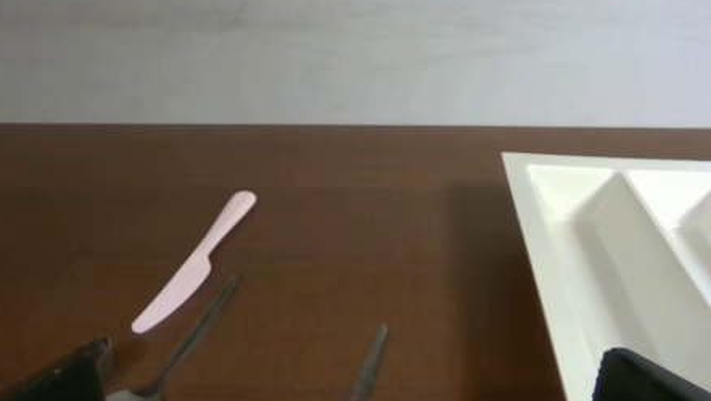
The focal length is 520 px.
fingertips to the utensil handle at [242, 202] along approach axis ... 0.338 meters
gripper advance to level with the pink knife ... 0.246 meters
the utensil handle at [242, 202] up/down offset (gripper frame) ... Down by 0.135 meters
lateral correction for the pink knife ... Left by 0.115 meters
